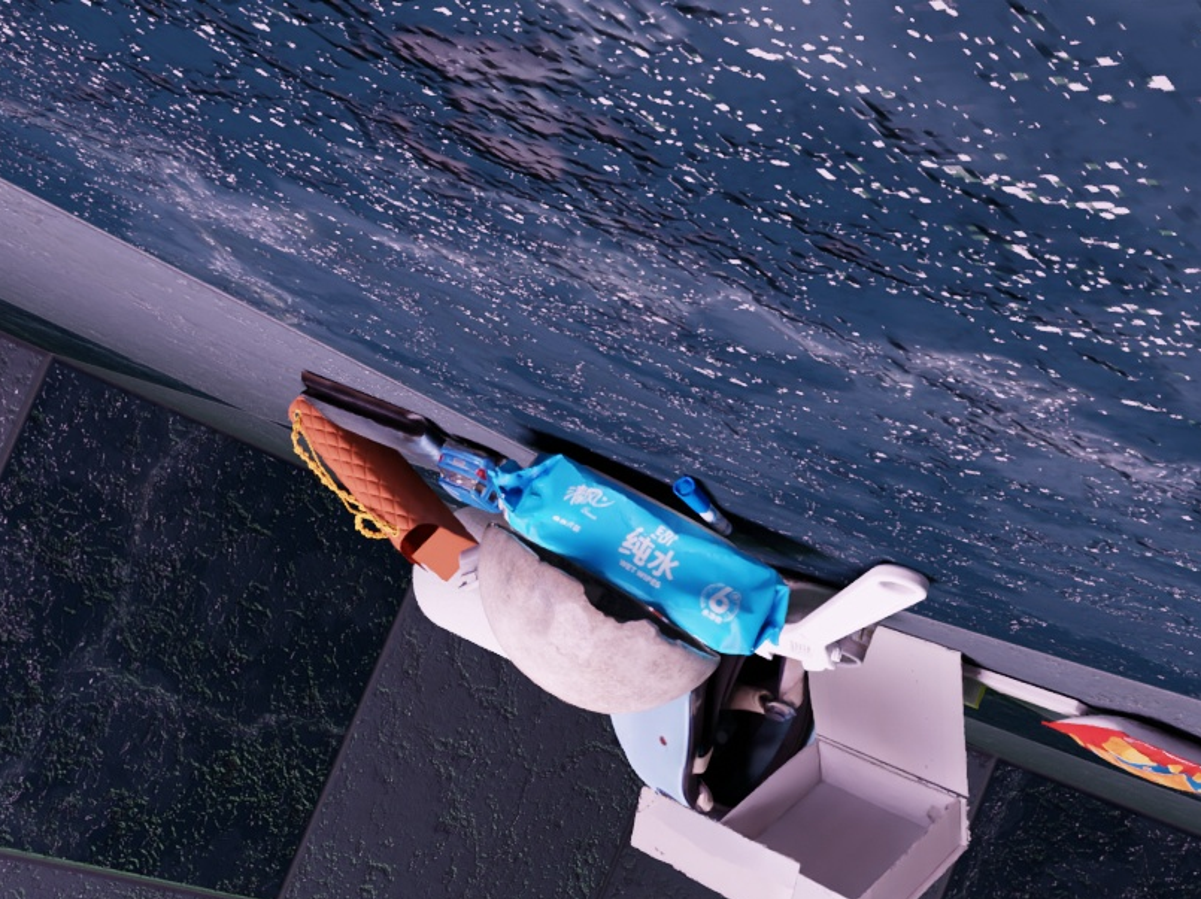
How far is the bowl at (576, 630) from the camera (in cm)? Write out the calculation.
Edge pixels: (474, 534), (708, 678)
Actual size ≈ 18.3 cm
Size in the image = √((708 − 474)² + (678 − 534)²) = 275 px
Focal length ≈ 1370 px
Distance from the camera = focal length × actual size ÷ size in the image = 1370 × 18.3 ÷ 275 = 91.2 cm
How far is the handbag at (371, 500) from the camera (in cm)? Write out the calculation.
Edge pixels: (296, 398), (454, 575)
Actual size ≈ 20.4 cm
Size in the image = √((454 − 296)² + (575 − 398)²) = 237 px
Distance from the camera = focal length × actual size ÷ size in the image = 1370 × 20.4 ÷ 237 = 117.9 cm
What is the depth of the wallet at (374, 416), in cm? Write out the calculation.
Edge pixels: (301, 381), (441, 449)
Actual size ≈ 12.3 cm
Size in the image = √((441 − 301)² + (449 − 381)²) = 156 px
Distance from the camera = focal length × actual size ÷ size in the image = 1370 × 12.3 ÷ 156 = 108.0 cm
